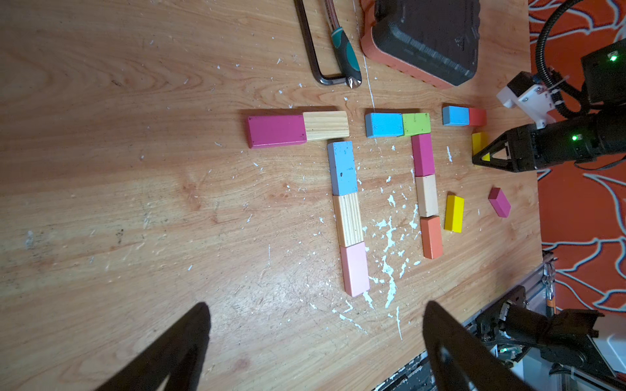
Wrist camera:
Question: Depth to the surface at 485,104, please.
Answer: Approx. 44.7 cm.

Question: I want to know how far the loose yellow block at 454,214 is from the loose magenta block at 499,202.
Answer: Approx. 15.9 cm.

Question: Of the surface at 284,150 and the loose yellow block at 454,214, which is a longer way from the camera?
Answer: The loose yellow block at 454,214.

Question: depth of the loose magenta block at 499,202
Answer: Approx. 44.7 cm.

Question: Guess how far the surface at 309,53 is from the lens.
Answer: Approx. 25.5 cm.

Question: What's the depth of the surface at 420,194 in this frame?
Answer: Approx. 34.3 cm.

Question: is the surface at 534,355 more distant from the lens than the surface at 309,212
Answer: Yes.

